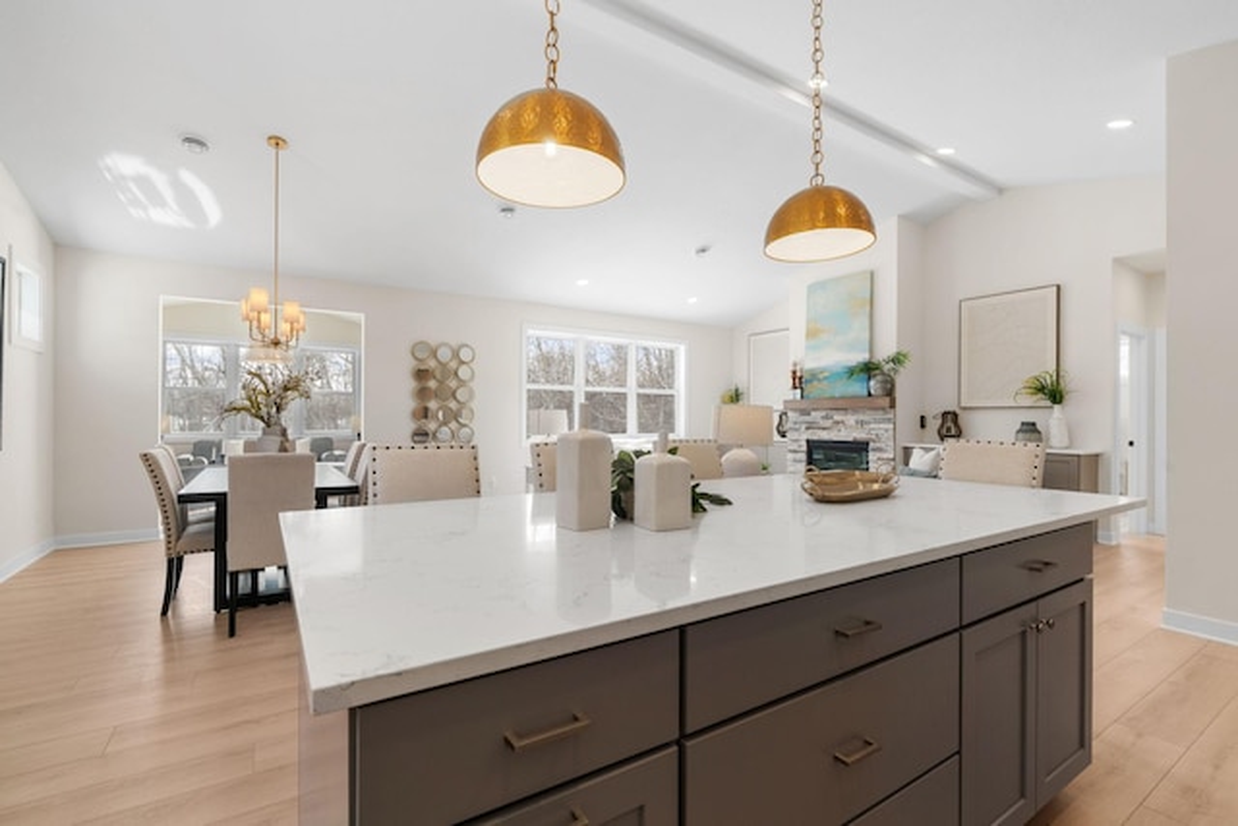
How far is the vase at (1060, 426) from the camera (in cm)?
517.6
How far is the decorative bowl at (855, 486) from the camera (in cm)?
184.9
